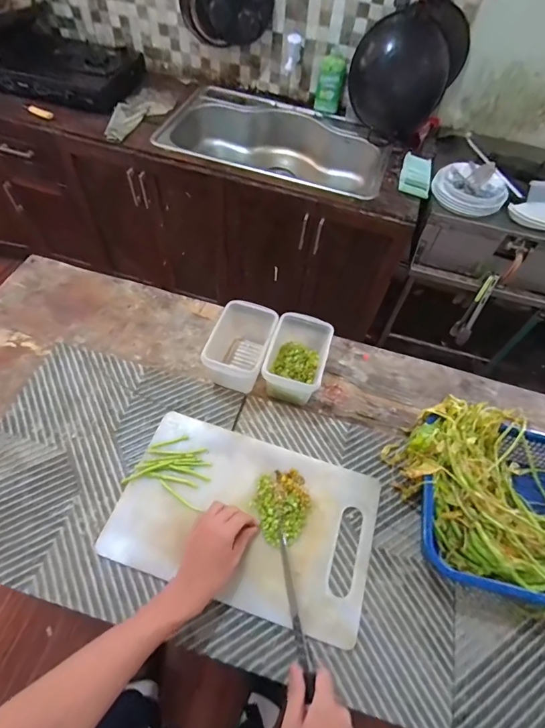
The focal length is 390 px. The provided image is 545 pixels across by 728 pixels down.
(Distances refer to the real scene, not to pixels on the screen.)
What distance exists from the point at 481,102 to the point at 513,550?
5.186 ft

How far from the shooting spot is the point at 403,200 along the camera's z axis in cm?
130.0

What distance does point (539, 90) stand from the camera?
53.73 inches

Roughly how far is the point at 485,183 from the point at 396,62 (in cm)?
49.8

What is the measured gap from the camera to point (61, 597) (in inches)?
21.83

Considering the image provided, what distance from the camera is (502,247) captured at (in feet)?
4.180

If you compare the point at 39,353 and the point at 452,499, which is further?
the point at 39,353

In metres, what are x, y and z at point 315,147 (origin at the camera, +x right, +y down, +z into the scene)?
(0.183, -0.934, 1.682)

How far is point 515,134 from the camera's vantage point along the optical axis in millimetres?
1479

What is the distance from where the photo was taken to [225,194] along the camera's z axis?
1463 millimetres

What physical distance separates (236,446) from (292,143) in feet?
4.931

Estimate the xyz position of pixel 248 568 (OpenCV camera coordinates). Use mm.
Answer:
(-36, 306, 586)

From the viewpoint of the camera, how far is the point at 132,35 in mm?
1619

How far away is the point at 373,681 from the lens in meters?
0.523

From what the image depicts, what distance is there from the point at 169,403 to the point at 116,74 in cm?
147.2

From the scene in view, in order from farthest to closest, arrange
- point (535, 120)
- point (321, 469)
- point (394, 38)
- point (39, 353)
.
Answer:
point (535, 120)
point (394, 38)
point (39, 353)
point (321, 469)

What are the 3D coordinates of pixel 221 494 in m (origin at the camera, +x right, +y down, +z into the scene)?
(-0.084, 0.214, 0.641)

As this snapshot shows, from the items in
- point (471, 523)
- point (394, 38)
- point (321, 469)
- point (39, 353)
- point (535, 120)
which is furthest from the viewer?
point (535, 120)

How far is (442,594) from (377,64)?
59.81 inches

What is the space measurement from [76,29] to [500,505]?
7.314ft

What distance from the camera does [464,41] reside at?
4.219ft

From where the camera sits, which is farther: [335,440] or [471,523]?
[335,440]
